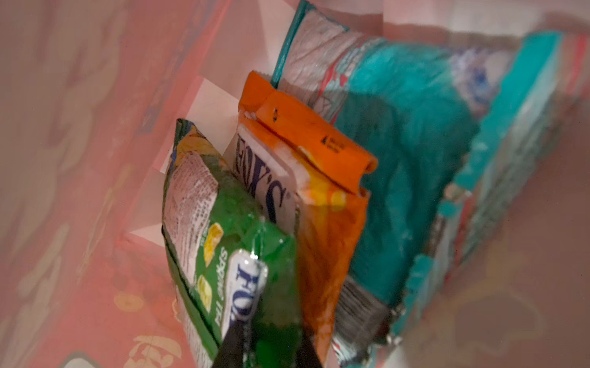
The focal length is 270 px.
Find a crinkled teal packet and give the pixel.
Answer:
(414, 152)

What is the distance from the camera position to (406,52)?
0.306ft

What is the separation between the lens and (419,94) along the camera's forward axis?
0.092 meters

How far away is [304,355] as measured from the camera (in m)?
0.077

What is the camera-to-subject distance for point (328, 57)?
117 millimetres

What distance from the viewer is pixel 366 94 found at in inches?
4.13

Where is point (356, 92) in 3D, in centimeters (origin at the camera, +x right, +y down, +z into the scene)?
(2.3, -3.3, 10.8)

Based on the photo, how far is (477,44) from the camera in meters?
0.087

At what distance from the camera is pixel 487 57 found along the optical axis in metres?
0.080

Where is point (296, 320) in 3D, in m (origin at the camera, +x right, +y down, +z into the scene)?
(0.000, 0.041, 0.087)

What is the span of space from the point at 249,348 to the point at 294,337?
15 mm

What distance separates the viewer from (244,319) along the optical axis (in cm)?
8.7
